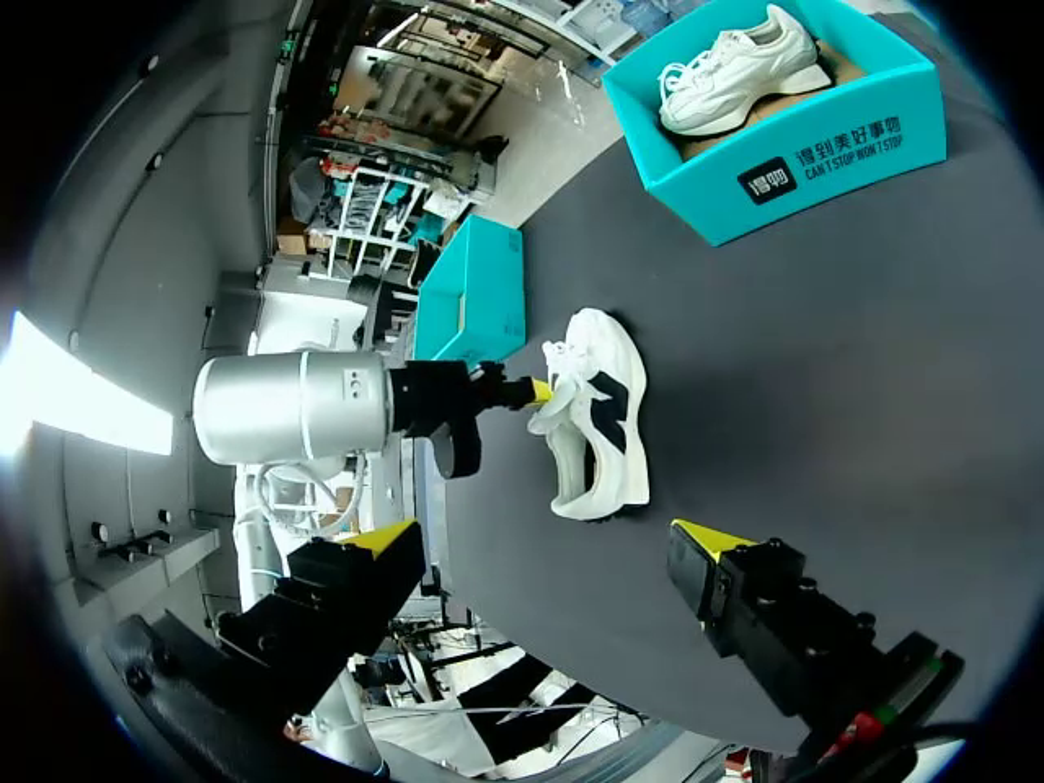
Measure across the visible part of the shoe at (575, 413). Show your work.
Physical size ≈ 13.1 cm
Opposite edges: (533, 415), (636, 412)
Size in the image = √((636 - 533)² + (415 - 412)²) = 103 px
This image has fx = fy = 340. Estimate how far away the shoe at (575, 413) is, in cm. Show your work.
Distance = focal length × physical size / size in the image = 340 × 13.1 / 103 = 43.2 cm
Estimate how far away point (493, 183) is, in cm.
289.4
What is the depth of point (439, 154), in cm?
261.8
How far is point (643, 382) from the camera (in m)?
0.433
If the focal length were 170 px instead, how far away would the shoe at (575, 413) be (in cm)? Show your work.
Distance = focal length × physical size / size in the image = 170 × 13.1 / 103 = 21.6 cm
